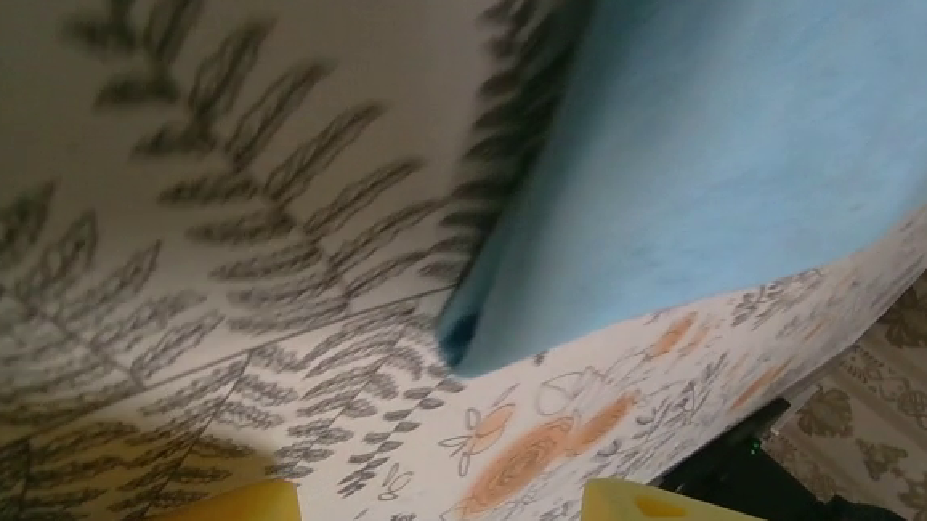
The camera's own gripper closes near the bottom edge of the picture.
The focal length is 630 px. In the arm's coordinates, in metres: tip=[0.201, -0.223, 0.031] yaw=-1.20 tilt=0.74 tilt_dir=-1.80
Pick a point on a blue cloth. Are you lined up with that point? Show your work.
Blue cloth: at (743, 137)
Where the gripper would land, going straight down: (378, 426)
Error right in the image ~ 0.060 m
Error up in the image ~ 0.038 m
Image right, in the arm's axes = (cos(yaw), sin(yaw)) = (cos(-1.20), sin(-1.20)) = (0.362, -0.932)
Image up, in the arm's axes = (-sin(yaw), cos(yaw)) = (0.932, 0.362)
Move = error right * image right + error up * image up = 0.060 * (0.362, -0.932) + 0.038 * (0.932, 0.362) = (0.057, -0.042) m
Goal = tip + move = (0.201, -0.223) + (0.057, -0.042) = (0.258, -0.265) m
Length of the move = sqrt(0.057**2 + (-0.042)**2) = 0.071 m
Lined up (within 0.02 m)? 0.071 >= 0.02, so no
